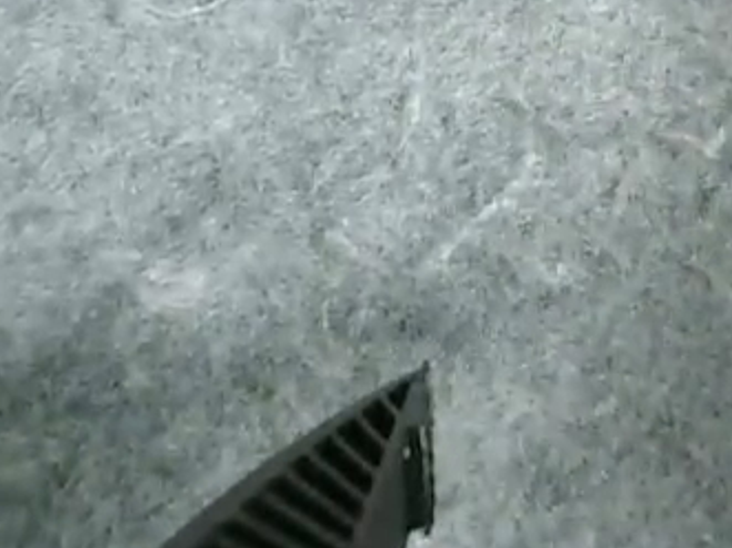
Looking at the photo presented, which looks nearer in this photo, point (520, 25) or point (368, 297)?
point (368, 297)

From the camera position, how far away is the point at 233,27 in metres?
0.207

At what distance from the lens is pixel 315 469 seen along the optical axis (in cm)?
11.0

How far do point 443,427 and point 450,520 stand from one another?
0.054 feet

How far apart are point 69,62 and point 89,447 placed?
0.244 feet

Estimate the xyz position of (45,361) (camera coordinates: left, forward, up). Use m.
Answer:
(0.055, 0.182, -0.015)

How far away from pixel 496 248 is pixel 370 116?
1.48 inches

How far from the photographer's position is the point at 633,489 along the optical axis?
0.604 feet

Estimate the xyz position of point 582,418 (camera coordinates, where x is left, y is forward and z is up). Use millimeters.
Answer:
(-41, 188, -28)

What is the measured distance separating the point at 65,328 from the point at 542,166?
9.6 cm

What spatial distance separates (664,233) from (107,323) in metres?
0.110

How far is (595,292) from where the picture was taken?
0.643 feet

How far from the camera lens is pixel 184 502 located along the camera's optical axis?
0.177 m

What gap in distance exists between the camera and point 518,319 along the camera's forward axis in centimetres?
19.3

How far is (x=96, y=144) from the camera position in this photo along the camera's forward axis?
0.644ft

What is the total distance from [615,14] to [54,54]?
0.118 m

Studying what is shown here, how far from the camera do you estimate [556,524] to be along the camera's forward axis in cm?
18.1

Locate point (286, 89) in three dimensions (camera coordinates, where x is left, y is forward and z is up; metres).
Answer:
(0.016, 0.204, 0.037)

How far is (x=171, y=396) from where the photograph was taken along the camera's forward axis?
0.182 metres

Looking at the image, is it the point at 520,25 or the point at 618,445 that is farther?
the point at 520,25

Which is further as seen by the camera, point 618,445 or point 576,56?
point 576,56
